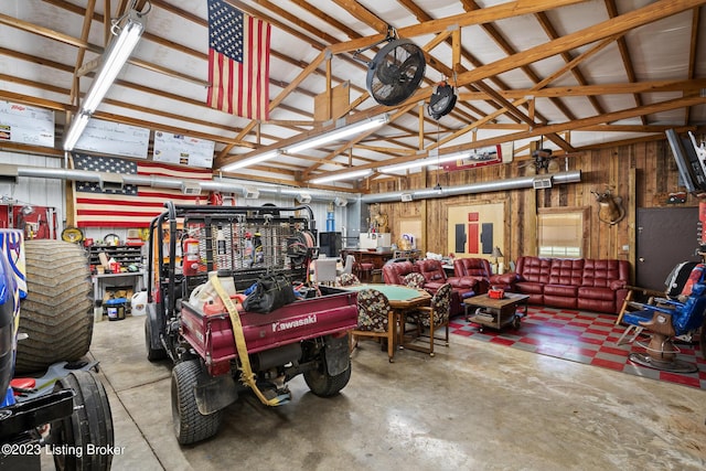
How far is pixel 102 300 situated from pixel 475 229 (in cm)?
890

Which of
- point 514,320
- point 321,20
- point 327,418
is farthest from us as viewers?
point 514,320

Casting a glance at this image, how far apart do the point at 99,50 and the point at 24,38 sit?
1250 mm

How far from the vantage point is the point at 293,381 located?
11.2 feet

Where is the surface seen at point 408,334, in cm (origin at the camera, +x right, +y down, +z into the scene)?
(85, 151, 492)

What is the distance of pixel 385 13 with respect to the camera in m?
4.12

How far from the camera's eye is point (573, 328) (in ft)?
17.5

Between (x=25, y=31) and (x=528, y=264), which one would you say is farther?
(x=528, y=264)

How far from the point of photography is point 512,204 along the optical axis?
8.52m

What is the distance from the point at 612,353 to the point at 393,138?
6497 millimetres

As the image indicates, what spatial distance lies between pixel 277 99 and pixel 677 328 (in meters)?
6.38

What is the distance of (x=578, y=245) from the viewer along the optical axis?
24.7 feet

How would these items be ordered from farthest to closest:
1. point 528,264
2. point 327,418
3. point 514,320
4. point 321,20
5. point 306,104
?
point 528,264 → point 306,104 → point 514,320 → point 321,20 → point 327,418

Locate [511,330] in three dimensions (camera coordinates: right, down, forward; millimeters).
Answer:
(2543, 1524, 5203)

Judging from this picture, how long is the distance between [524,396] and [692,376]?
210cm

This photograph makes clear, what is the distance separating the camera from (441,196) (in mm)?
9750

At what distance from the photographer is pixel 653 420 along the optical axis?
2.71m

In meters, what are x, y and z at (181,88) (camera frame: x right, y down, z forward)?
(-2.91, -2.49, 5.49)

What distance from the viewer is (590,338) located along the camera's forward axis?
4.80m

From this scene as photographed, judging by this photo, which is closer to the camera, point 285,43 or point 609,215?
point 285,43

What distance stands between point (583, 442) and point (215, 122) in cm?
746

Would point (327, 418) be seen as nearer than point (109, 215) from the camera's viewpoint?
Yes

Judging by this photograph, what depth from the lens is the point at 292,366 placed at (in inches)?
104
